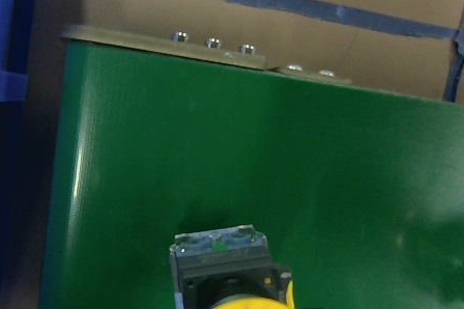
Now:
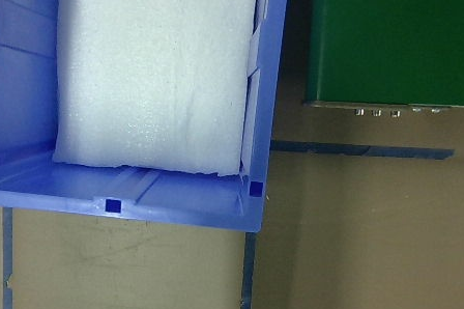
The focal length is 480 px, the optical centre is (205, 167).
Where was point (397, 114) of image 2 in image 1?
out of view
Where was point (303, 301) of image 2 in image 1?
out of view
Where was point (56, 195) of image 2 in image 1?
out of view
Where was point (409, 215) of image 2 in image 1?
out of view
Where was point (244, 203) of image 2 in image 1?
out of view
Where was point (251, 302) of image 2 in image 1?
out of view
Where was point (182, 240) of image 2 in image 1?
out of view
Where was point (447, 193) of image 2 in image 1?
out of view
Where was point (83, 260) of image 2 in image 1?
out of view
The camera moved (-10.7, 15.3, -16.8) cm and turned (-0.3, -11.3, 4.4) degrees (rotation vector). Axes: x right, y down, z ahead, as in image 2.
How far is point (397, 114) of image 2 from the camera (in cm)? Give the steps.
In image 1: out of view, so can't triangulate
Estimated depth ≈ 44.2 cm
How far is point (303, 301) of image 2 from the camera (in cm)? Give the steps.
In image 1: out of view, so can't triangulate
Estimated depth ≈ 47.4 cm
